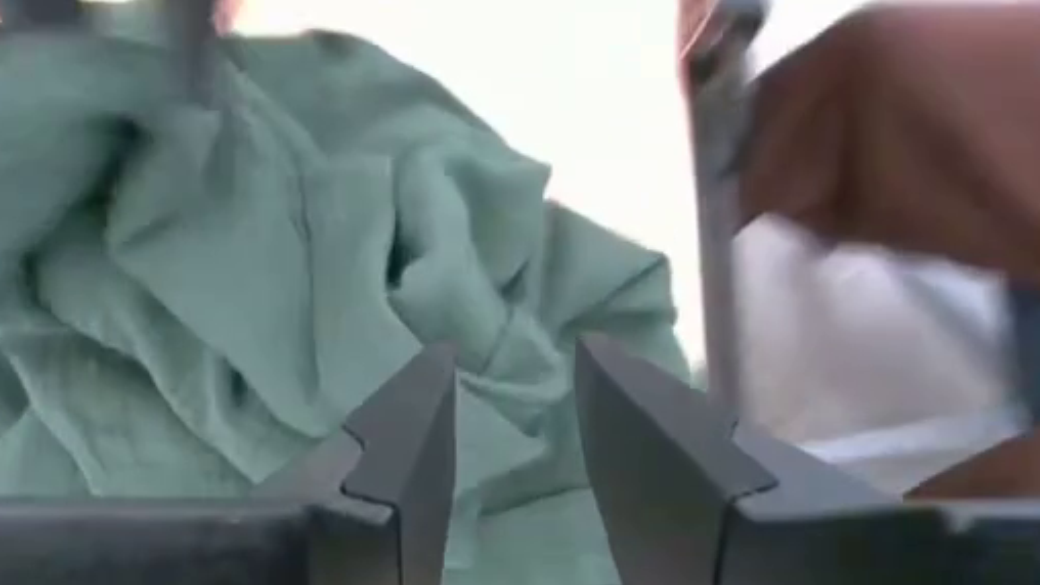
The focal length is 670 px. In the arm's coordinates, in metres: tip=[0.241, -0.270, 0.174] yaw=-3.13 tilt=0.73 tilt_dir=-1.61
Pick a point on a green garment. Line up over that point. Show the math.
Green garment: at (195, 268)
Spot straight below the gripper: (458, 461)
Error right in the picture ≈ -0.085 m
Error up in the picture ≈ 0.050 m
Picture right, in the arm's axes = (cos(yaw), sin(yaw)) = (cos(-3.13), sin(-3.13)) = (-1.000, -0.012)
Picture up, in the arm's axes = (-sin(yaw), cos(yaw)) = (0.012, -1.000)
Move = error right × picture right + error up × picture up = -0.085 × (-1.000, -0.012) + 0.050 × (0.012, -1.000) = (0.086, -0.049) m
Target = tip + move = (0.241, -0.270) + (0.086, -0.049) = (0.327, -0.319) m
Length of the move = √(0.086² + (-0.049)²) = 0.099 m
Lined up before the move (within 0.02 m)? 0.099 ≥ 0.02, so no
